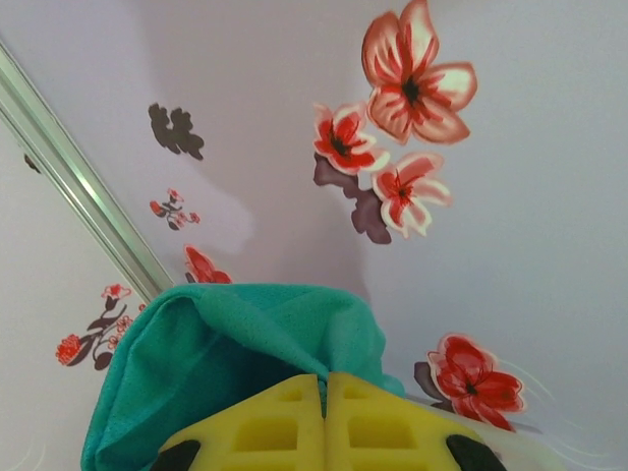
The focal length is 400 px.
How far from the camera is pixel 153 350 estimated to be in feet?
0.341

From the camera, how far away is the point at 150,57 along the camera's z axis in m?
0.280

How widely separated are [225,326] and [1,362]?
41.9cm

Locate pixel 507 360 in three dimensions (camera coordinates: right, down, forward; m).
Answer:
(0.135, 0.087, 0.273)

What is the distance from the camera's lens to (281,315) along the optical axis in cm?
11.0

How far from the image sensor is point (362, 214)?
26.4 centimetres

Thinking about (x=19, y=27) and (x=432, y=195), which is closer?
(x=432, y=195)

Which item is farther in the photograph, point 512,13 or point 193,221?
point 193,221

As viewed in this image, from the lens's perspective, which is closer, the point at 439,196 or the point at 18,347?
the point at 439,196

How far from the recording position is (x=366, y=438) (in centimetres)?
7.2

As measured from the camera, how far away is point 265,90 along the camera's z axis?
24.5cm

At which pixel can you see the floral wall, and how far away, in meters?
(516, 198), 0.202 meters

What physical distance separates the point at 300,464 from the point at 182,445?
0.020 metres

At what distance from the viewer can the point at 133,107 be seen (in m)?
0.325

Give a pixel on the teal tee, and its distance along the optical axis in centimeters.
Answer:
(222, 346), 11.7 centimeters

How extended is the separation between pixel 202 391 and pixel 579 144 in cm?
18.2

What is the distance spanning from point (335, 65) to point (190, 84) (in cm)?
11.7

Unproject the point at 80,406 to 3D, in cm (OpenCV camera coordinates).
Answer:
(-26.1, 19.2, 43.9)

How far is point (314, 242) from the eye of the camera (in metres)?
0.307
